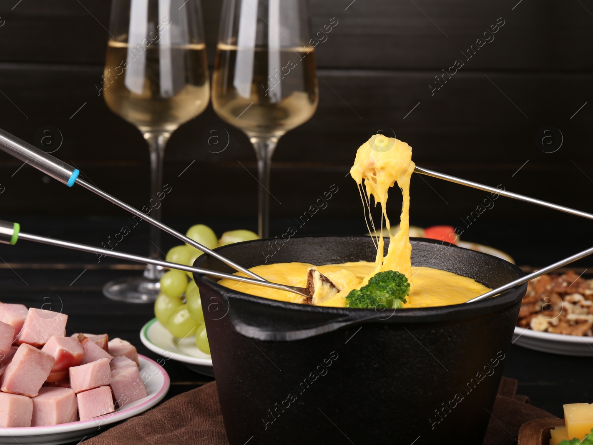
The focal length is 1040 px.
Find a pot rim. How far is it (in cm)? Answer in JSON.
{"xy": [367, 312], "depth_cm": 52.7}
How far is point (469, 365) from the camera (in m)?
0.56
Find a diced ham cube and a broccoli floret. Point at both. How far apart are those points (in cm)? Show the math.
Diced ham cube: pixel (26, 371), depth ≈ 62.9 cm
Broccoli floret: pixel (381, 291), depth ≈ 57.6 cm
Offset across the image ≈ 21.7 cm
Depth offset = 62.9 − 57.6 = 5.3 cm
Distance = √(offset across the image² + depth offset²) = √(21.7² + 5.3²) = 22.3 cm
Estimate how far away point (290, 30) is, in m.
0.91
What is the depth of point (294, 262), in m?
0.69
